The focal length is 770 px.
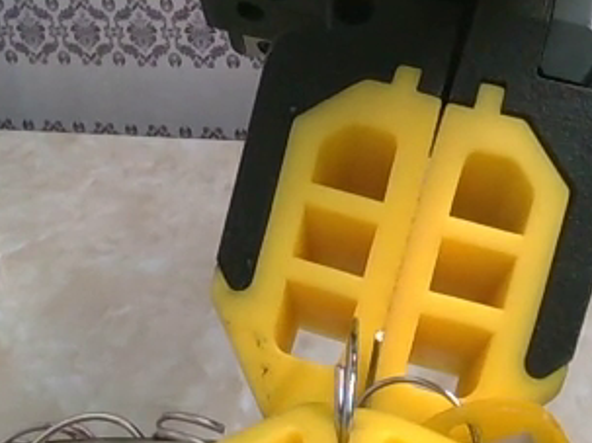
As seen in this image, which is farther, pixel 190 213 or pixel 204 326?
pixel 190 213

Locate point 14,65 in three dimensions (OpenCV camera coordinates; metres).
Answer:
(-0.291, -0.163, 0.801)

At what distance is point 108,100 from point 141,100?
0.123 feet

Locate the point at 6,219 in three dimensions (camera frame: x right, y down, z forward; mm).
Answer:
(-222, -2, 605)

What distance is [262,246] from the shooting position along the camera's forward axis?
0.112 m

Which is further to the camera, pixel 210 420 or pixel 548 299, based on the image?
pixel 210 420

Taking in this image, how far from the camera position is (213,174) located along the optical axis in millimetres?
642

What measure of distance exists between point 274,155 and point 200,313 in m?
0.389

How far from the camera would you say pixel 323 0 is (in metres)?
0.130

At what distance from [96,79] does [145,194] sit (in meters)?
0.221

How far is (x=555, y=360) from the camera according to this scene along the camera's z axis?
10.6 centimetres

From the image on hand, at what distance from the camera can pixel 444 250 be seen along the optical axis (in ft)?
0.357

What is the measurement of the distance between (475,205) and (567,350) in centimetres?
2.5

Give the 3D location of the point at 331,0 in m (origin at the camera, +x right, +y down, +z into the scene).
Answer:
(0.005, -0.034, 0.117)

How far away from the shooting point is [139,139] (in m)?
0.706

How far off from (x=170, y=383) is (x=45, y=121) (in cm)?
47.5

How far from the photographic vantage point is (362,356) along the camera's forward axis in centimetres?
10.9

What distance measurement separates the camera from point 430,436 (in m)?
0.084

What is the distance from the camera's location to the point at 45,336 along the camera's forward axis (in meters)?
0.484

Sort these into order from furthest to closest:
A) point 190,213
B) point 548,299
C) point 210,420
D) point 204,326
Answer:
point 190,213, point 204,326, point 210,420, point 548,299

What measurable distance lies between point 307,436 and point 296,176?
40mm

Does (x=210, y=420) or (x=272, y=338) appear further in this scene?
(x=210, y=420)

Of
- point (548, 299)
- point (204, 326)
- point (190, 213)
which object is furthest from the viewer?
point (190, 213)
